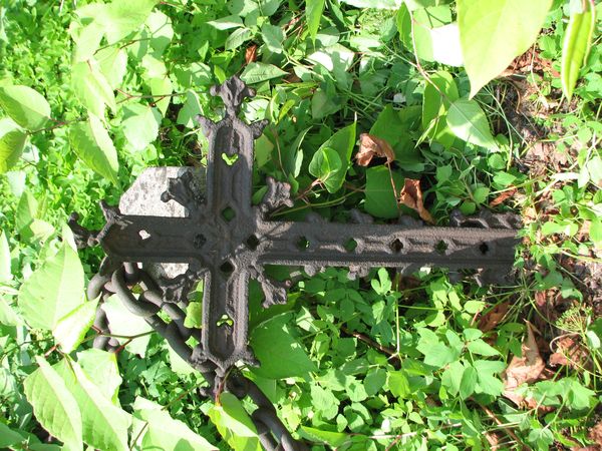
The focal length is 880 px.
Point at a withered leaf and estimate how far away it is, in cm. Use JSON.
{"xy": [523, 368], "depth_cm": 122.5}
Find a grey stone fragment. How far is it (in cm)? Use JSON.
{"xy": [157, 206], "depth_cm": 137.2}
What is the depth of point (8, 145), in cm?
113.9
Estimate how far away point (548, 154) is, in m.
1.21
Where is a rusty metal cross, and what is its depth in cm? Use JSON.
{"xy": [264, 240], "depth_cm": 115.8}
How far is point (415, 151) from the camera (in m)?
1.30
